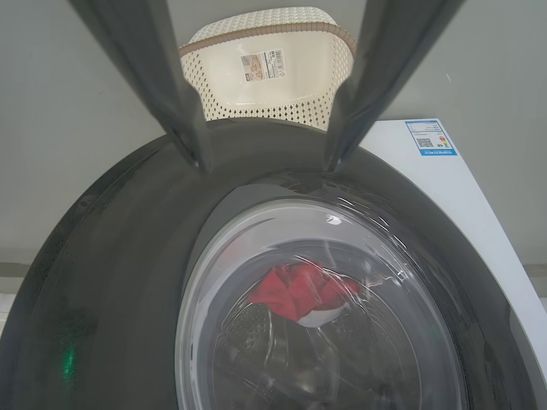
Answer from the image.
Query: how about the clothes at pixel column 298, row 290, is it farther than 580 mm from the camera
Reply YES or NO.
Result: NO
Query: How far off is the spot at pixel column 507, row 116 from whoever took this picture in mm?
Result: 609 mm
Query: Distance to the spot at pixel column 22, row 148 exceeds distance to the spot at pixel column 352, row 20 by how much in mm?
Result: 200 mm
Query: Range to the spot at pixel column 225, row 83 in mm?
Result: 538 mm
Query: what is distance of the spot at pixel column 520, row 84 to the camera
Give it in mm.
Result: 553 mm
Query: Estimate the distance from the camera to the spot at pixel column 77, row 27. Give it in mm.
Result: 461 mm
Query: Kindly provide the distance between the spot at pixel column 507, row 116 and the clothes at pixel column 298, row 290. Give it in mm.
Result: 609 mm
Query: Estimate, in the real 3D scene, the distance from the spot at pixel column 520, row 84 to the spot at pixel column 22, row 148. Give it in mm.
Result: 1146 mm
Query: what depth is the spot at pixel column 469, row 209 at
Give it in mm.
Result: 438 mm
